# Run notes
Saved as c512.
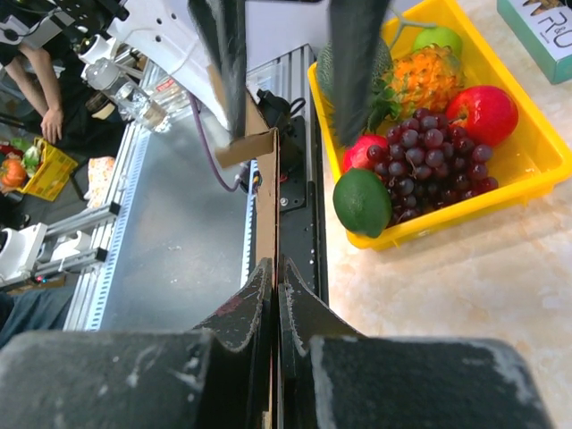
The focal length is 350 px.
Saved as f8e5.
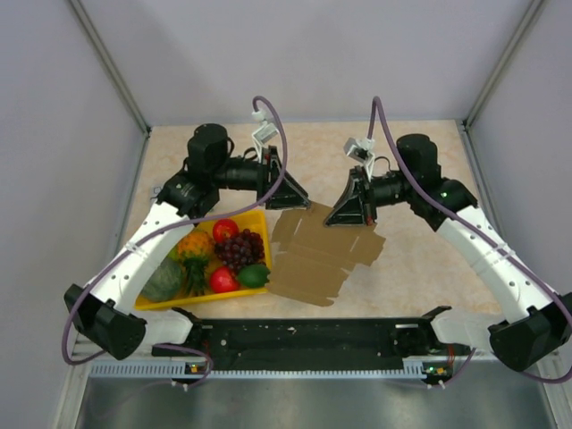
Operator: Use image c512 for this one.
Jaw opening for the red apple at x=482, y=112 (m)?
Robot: Approximately 0.075 meters.
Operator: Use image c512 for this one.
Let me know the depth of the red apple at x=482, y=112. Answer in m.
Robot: It's 0.398 meters away.
